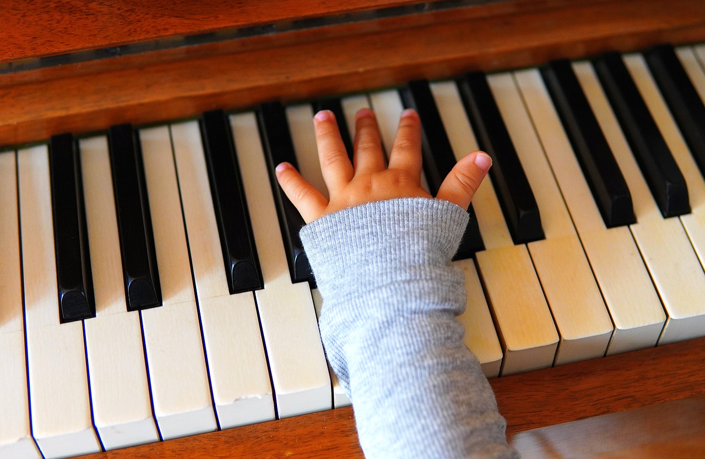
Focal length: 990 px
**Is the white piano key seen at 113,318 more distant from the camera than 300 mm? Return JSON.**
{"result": true}

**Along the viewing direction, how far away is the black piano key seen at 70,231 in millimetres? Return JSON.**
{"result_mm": 434}

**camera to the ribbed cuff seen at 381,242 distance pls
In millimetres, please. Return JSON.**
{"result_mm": 419}

